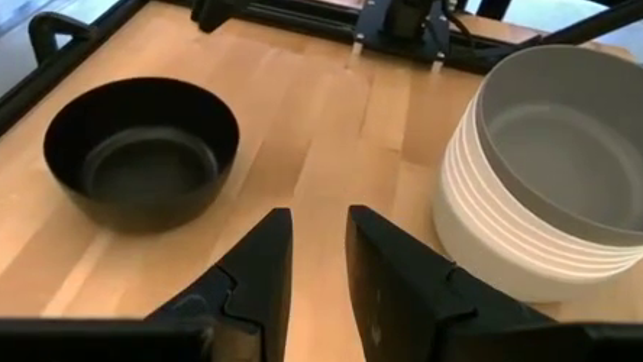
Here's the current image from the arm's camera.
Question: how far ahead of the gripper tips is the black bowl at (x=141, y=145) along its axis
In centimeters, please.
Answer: It's 33.4 centimeters.

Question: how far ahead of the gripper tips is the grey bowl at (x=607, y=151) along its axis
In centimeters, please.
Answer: It's 25.1 centimeters.

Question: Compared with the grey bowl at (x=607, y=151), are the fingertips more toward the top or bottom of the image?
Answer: The fingertips are closer to the bottom edge than the grey bowl at (x=607, y=151).

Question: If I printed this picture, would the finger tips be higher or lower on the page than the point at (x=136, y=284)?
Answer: The finger tips are higher in the picture.

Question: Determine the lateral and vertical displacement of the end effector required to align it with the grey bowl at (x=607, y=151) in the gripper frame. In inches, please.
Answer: The gripper should go 10.0 inches right and 2.8 inches down.

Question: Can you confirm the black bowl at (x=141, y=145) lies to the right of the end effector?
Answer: no

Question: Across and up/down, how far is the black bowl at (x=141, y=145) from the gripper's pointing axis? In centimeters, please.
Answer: Go 14.2 centimeters left and 9.7 centimeters down.

